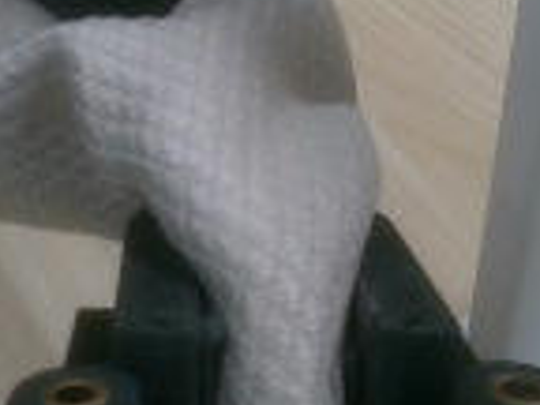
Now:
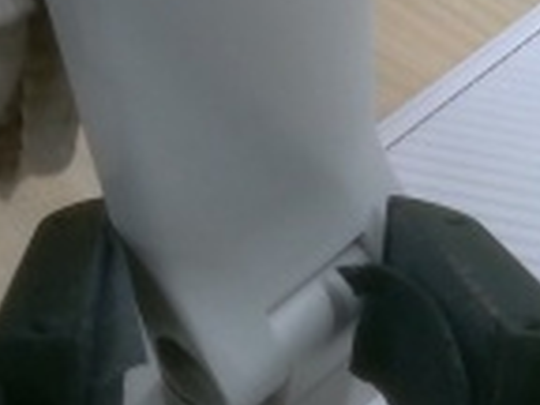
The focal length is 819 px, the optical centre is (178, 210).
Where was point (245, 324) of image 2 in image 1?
hidden
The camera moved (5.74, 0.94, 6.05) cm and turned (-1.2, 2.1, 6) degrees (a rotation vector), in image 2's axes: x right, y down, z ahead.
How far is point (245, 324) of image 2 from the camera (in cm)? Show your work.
In image 1: hidden, so can't triangulate
Depth: about 8.5 cm
